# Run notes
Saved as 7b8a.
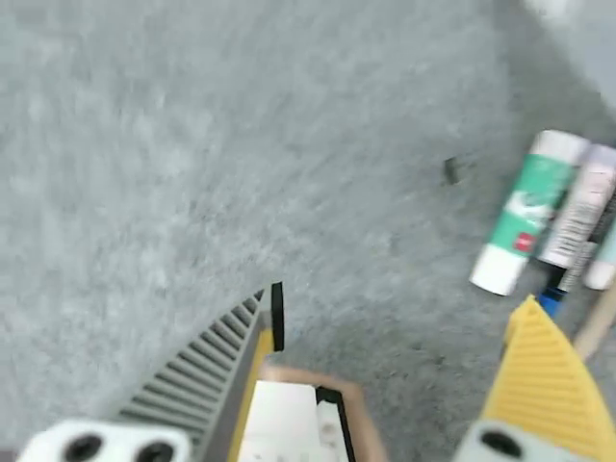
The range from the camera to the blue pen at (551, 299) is 228 mm.
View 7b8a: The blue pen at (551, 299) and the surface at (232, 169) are 176 mm apart.
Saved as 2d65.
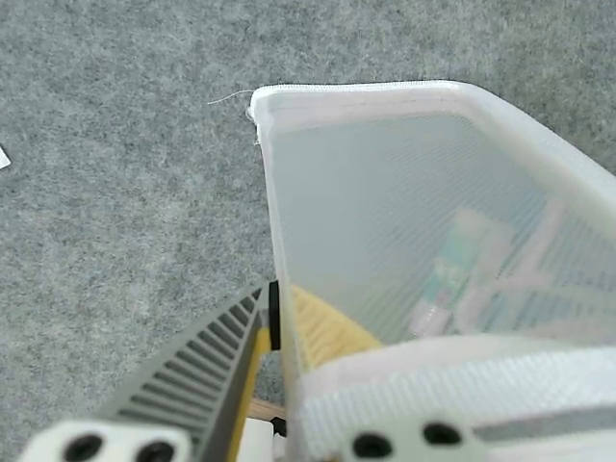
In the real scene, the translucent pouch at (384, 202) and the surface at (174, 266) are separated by 120 mm, point to point.
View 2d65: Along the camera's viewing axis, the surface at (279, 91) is 223 mm out.
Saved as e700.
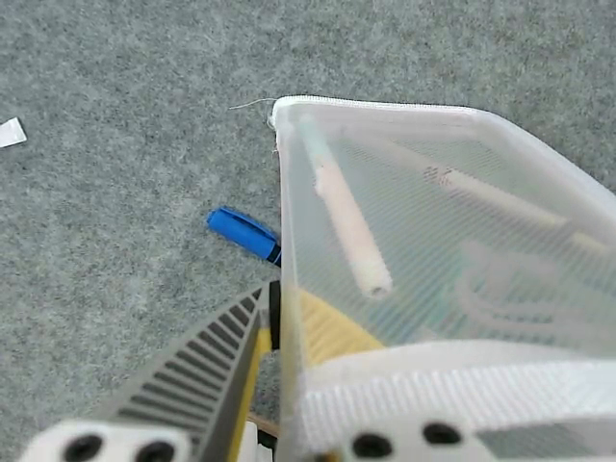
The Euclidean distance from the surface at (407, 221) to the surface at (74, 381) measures 202 mm.
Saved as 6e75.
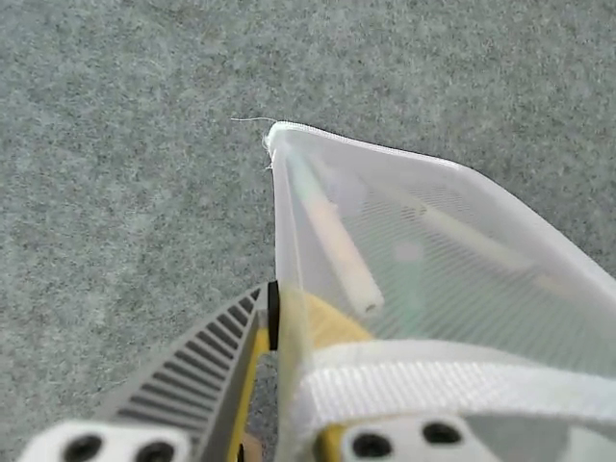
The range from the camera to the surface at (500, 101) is 296 mm.
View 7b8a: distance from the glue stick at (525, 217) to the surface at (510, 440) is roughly 163 mm
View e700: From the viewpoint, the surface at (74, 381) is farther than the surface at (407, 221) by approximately 62 mm.
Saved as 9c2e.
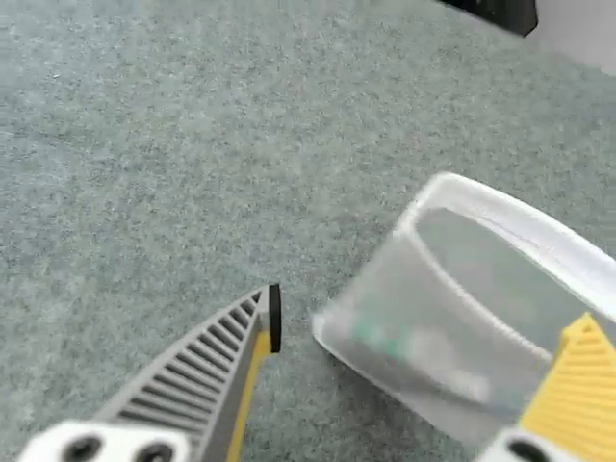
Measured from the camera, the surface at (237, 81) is 359 mm away.
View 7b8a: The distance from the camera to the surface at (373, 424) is 251 mm.
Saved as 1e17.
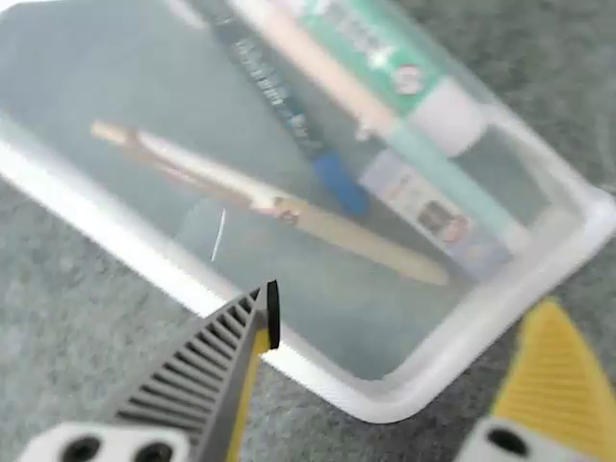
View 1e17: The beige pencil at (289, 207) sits 168 mm from the camera.
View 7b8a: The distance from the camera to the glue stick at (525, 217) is 206 mm.
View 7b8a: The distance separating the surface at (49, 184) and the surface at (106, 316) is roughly 73 mm.
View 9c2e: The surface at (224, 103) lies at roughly 350 mm from the camera.
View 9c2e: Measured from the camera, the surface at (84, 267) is 286 mm away.
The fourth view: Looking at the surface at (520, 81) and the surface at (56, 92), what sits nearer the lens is the surface at (56, 92).
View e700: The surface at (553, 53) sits 228 mm from the camera.
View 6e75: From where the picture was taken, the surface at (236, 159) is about 267 mm away.
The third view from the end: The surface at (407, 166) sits 272 mm from the camera.
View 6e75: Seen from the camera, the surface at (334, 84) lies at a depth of 276 mm.
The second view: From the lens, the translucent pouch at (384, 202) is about 187 mm away.
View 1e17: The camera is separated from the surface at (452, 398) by 183 mm.
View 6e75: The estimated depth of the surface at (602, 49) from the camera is 309 mm.
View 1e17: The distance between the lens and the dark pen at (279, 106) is 161 mm.
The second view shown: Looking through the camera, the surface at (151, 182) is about 228 mm away.
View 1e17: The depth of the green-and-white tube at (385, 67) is 150 mm.
